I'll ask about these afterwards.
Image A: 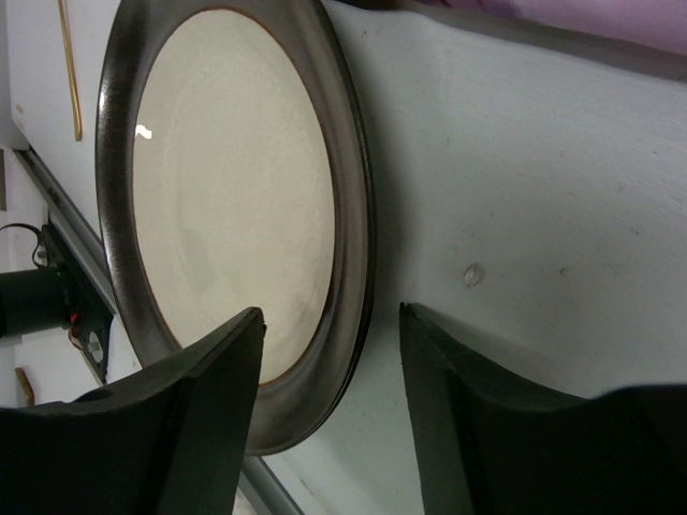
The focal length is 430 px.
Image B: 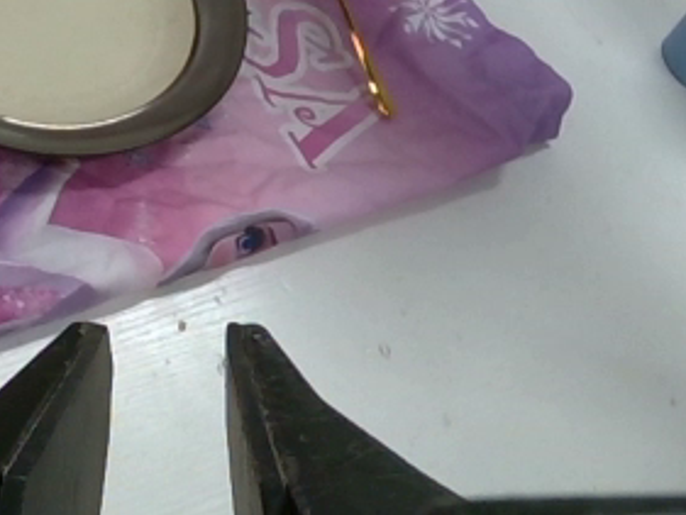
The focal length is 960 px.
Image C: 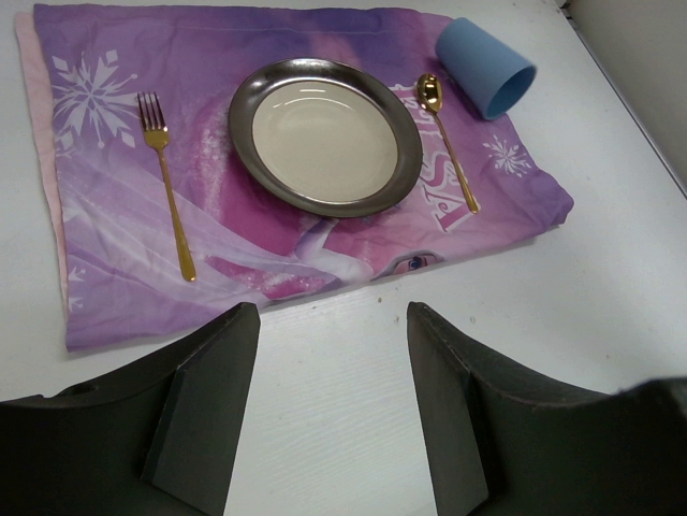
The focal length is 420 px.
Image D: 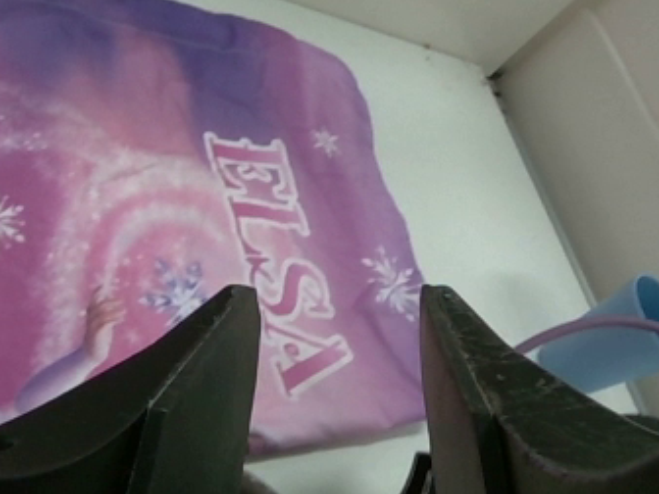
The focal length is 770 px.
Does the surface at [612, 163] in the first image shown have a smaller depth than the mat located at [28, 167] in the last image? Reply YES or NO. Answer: YES
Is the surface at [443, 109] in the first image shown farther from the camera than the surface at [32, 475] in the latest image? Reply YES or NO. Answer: YES
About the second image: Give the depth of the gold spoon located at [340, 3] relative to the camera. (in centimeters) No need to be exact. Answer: ~60 centimeters
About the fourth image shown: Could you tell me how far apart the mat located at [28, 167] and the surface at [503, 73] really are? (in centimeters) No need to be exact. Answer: ~73 centimeters
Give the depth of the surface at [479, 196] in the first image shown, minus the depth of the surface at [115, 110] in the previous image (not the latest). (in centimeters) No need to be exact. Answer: -31 centimeters
